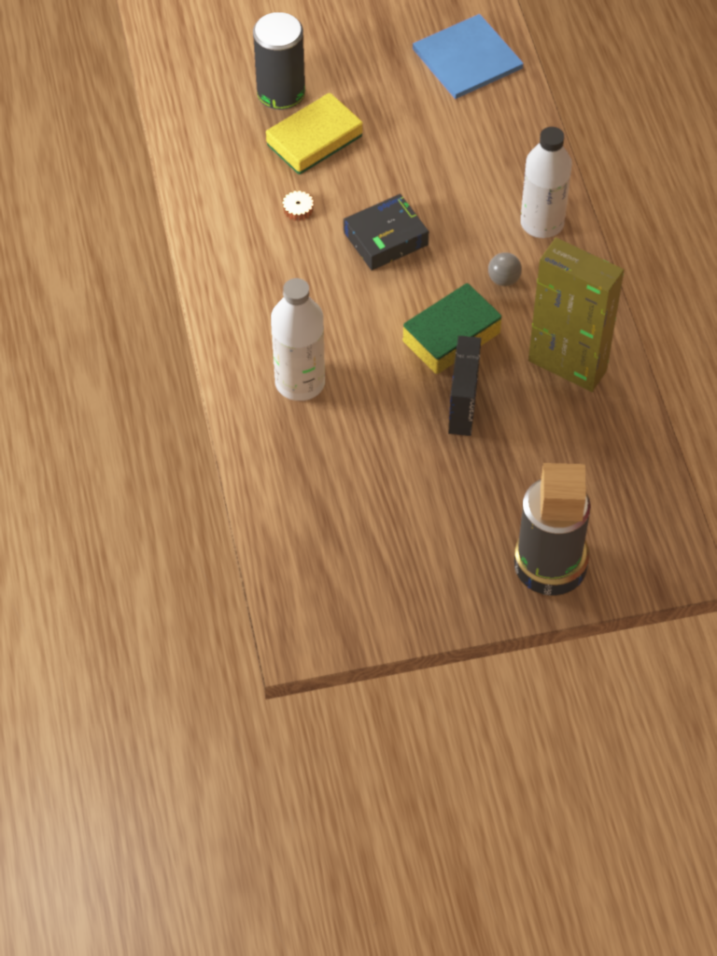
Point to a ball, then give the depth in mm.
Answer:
[505, 269], 2569 mm

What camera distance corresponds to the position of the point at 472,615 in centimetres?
234.7

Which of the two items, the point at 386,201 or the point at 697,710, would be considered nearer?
the point at 386,201

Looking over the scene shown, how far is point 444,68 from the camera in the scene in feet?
9.163

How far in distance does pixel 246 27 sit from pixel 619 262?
111.6 centimetres

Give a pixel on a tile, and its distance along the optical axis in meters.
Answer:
(467, 56), 2.805 meters

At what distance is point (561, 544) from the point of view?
226.2 cm

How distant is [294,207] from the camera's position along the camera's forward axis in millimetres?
2655

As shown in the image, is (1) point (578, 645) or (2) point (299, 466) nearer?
(2) point (299, 466)

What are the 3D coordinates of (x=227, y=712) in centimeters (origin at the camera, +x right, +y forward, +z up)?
(-20.8, 325.1, -37.2)

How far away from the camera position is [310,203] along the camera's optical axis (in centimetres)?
266.0

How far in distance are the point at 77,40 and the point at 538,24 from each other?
2.991 feet

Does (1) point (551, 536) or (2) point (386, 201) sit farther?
(2) point (386, 201)

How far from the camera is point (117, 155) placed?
3.881m

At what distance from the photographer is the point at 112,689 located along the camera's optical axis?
10.741 feet

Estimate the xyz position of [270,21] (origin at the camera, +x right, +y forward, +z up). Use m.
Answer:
(-0.116, 2.687, 0.599)

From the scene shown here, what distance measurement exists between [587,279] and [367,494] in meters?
0.363

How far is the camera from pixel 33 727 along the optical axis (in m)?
3.238

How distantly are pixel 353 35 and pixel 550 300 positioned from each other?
0.627 m
